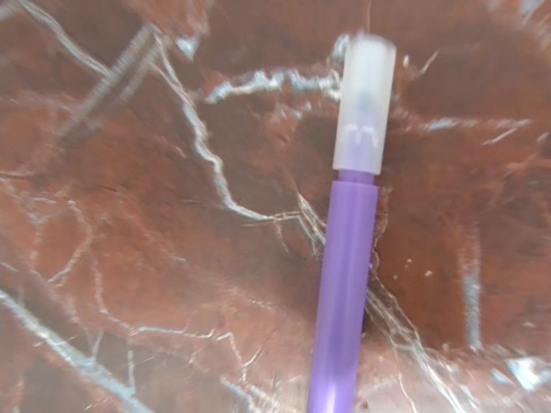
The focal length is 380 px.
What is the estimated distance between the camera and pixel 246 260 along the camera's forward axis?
13.9 centimetres

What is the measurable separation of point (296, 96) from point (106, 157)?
0.260 feet

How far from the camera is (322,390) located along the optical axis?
117 mm

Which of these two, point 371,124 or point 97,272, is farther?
point 97,272

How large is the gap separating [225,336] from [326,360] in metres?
0.044

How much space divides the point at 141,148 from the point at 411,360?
12.3 centimetres

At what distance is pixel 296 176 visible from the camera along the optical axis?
0.133m

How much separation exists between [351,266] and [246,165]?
0.051 metres

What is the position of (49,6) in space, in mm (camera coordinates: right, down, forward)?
(-87, -72, 165)

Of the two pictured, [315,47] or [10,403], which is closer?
[315,47]

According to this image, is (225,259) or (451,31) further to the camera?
(225,259)

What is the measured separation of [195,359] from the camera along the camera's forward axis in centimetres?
14.7

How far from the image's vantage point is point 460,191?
115mm

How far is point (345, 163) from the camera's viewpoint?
115 millimetres

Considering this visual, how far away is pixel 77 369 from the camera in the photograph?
0.165 m

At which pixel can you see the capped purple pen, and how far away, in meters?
[339,285], 0.116 meters

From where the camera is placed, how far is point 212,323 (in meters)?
0.144

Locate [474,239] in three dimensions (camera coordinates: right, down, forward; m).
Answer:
(0.064, 0.010, 0.114)
